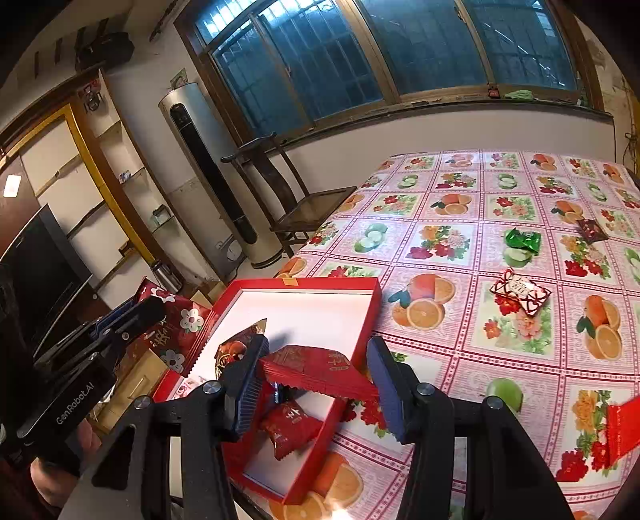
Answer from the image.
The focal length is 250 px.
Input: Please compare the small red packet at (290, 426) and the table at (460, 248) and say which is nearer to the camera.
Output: small red packet
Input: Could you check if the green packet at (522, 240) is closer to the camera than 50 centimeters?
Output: yes
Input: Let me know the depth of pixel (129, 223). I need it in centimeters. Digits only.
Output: 145.4
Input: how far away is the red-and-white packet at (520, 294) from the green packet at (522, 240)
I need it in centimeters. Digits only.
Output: 10.2
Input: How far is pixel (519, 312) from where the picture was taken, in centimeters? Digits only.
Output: 20.0
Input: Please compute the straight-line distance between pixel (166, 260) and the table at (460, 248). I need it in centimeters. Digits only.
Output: 197.1
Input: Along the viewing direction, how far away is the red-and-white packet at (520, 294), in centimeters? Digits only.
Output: 19.9
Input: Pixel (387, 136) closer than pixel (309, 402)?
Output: no
